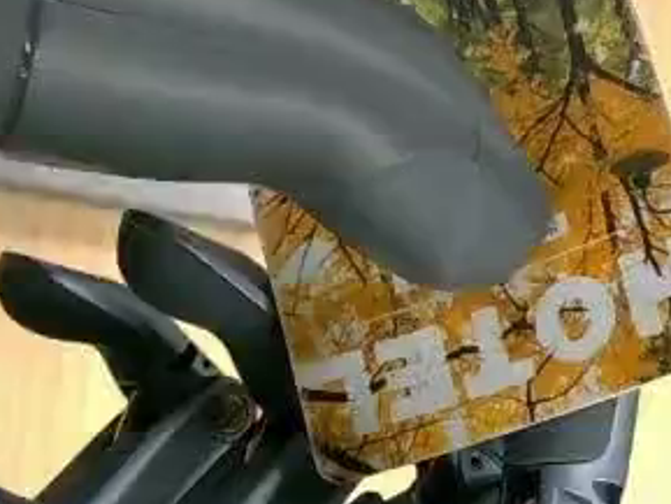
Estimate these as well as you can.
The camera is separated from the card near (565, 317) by 4.7 inches.
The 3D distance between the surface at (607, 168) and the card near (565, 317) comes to 0.7 inches.
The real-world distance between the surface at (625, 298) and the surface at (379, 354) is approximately 1.3 inches.
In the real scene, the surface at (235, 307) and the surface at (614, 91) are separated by 2.4 inches, point to point.
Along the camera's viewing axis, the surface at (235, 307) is 5.8 inches out.
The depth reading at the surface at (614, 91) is 4.7 inches.
